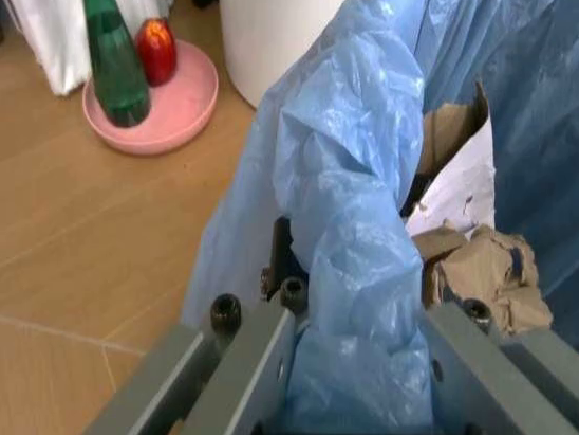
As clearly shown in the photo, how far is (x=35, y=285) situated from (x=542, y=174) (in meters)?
0.533

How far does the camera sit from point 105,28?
0.467m

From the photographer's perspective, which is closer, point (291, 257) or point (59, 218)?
point (291, 257)

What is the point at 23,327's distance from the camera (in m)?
0.413

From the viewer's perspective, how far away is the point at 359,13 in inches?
4.91

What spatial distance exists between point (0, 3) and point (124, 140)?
1.124ft

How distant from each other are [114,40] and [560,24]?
0.505 m

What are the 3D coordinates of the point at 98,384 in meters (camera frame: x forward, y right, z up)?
(0.392, -0.213, -0.140)

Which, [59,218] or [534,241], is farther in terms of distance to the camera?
[59,218]

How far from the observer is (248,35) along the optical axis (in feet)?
1.709

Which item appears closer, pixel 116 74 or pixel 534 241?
pixel 534 241

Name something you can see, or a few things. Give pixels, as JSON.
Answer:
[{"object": "crumpled paper", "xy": [488, 270]}]

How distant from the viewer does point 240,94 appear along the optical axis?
2.023 ft

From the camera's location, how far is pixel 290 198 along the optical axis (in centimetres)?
11.0

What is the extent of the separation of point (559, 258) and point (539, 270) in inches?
0.58

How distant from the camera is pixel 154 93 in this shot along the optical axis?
23.16 inches

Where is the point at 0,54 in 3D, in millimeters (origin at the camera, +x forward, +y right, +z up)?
(619, -513, 217)

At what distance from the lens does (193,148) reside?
552 millimetres
